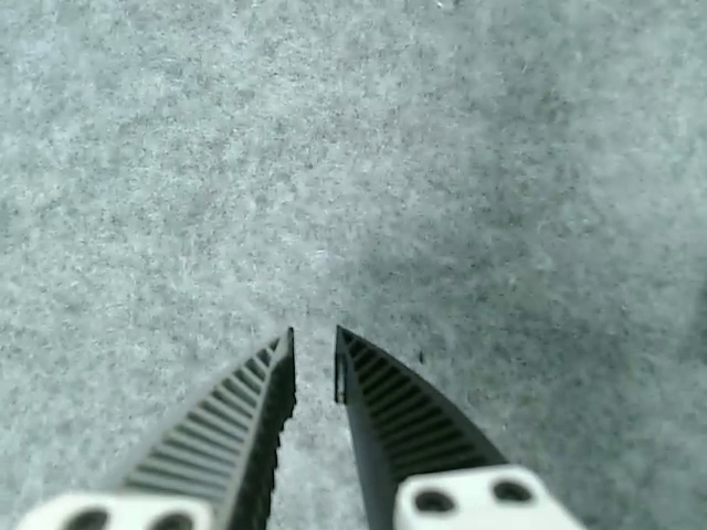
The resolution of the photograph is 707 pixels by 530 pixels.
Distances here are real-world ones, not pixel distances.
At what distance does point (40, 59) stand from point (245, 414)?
0.176m

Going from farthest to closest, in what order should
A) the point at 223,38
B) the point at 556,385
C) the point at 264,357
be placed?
the point at 223,38 → the point at 556,385 → the point at 264,357

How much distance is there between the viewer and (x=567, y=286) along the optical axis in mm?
168

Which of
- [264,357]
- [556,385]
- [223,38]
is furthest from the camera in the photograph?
[223,38]

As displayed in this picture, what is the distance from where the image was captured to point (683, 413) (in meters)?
0.161

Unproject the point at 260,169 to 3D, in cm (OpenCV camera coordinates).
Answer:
(-3.3, -3.4, 18.0)

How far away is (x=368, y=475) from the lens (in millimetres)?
95

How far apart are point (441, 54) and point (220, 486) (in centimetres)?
15.9

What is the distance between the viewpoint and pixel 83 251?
0.182 m

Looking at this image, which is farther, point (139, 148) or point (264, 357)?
point (139, 148)

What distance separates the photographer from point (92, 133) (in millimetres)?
187

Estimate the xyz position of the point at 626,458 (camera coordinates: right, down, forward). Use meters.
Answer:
(0.088, 0.062, 0.161)

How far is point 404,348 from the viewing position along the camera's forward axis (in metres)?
0.169

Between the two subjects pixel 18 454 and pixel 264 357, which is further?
pixel 18 454

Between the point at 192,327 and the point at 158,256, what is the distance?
1.12 inches

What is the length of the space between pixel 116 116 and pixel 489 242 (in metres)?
0.144

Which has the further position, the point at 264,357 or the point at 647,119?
the point at 647,119

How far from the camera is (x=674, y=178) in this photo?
0.168 metres

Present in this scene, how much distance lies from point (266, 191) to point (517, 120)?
0.092 m

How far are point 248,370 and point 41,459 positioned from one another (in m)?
0.120

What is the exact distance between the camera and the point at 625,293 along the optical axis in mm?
166

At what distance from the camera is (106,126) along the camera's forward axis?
186 millimetres

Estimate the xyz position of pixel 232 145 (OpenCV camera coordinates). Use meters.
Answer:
(-0.043, -0.044, 0.182)
